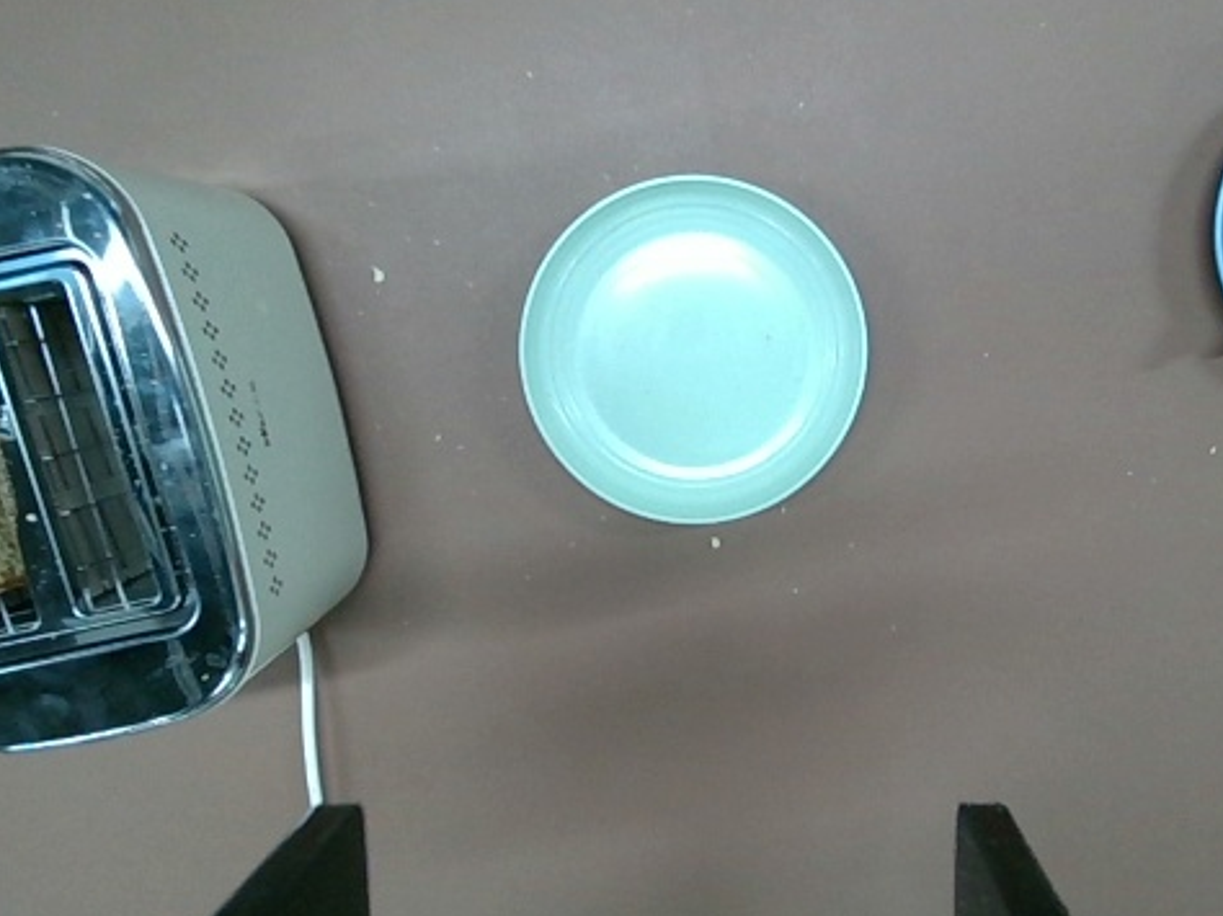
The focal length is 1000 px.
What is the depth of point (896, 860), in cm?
65.0
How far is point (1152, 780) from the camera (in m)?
0.649
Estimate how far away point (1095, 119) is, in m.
0.586
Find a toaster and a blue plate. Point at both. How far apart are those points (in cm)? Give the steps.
Toaster: at (127, 313), depth ≈ 40.2 cm
Blue plate: at (695, 339), depth ≈ 58.8 cm
Gap across the image ≈ 22.4 cm
Depth gap = 58.8 - 40.2 = 18.6 cm
Distance = √(gap across the image² + depth gap²) = √(22.4² + 18.6²) = 29.1 cm
